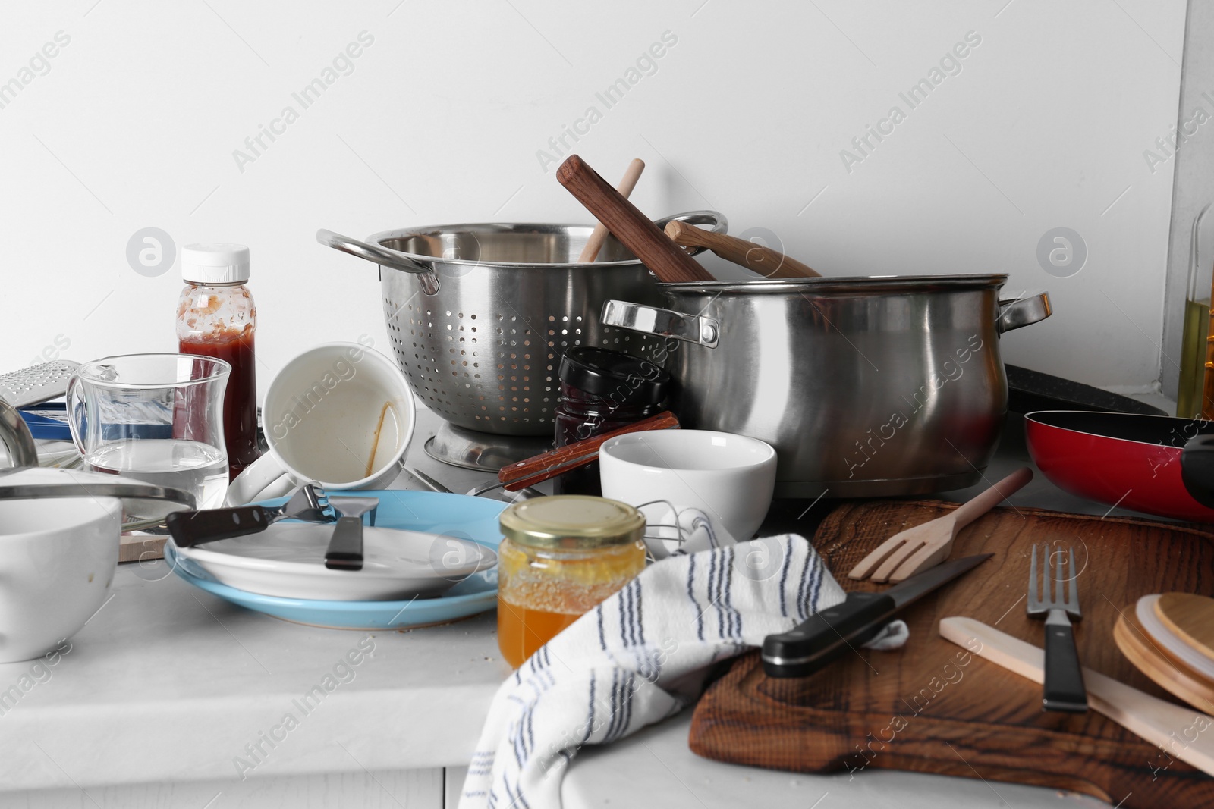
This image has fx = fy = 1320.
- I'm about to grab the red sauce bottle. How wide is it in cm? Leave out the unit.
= 6.0
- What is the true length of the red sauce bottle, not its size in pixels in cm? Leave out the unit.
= 17.5
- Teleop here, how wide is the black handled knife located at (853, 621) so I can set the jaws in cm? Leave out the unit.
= 2.3
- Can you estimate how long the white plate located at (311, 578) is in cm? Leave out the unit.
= 18.6
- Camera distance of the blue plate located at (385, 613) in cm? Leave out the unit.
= 75.8
